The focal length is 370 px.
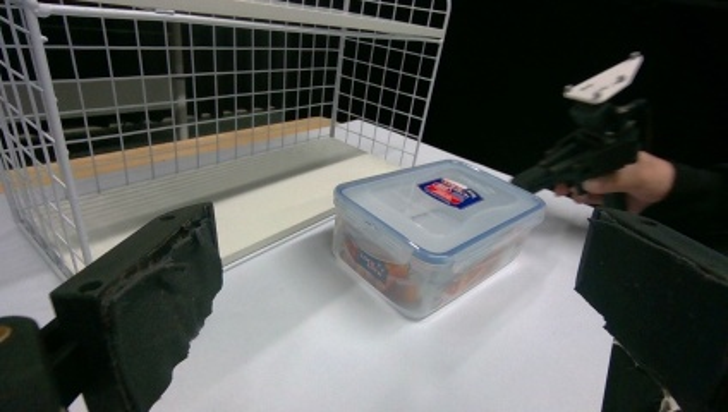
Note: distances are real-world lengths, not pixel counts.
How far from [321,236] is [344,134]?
0.338m

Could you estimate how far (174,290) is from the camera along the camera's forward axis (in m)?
0.073

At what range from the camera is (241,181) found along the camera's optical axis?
1.383 feet

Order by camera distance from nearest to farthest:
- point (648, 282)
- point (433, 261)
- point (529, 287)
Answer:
point (648, 282) → point (433, 261) → point (529, 287)

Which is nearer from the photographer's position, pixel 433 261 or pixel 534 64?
pixel 433 261

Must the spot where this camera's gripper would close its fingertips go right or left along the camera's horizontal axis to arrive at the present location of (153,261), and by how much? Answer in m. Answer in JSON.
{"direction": "left", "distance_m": 0.048}

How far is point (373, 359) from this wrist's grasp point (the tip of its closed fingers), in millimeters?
172

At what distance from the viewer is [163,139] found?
1.711 feet

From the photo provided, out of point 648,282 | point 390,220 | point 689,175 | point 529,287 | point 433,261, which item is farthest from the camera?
point 689,175

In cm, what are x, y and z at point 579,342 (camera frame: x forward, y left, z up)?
(29.9, -17.4, -11.0)

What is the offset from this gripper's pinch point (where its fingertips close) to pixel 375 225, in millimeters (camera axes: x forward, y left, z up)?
(170, 1, -7)

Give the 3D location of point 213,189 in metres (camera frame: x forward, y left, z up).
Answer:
(0.394, 0.159, 0.018)

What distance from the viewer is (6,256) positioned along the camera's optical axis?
0.287 m

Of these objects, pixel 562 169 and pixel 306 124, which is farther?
pixel 306 124

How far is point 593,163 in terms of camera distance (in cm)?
38.9

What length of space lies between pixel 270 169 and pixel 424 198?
21.7 centimetres

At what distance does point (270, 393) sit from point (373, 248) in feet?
0.410

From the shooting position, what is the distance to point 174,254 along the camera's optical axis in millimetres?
73

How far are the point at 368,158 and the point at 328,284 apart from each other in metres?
0.268

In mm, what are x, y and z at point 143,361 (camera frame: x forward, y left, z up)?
(65, 39, -27)

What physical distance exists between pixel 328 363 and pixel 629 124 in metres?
0.366

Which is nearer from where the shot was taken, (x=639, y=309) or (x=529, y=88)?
(x=639, y=309)

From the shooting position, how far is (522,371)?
0.265m

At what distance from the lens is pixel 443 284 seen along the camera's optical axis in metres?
0.275

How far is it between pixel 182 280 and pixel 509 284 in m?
0.335

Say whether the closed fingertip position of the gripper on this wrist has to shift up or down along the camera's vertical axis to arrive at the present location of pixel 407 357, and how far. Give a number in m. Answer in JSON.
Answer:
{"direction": "down", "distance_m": 0.099}

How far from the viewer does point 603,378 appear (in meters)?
0.270
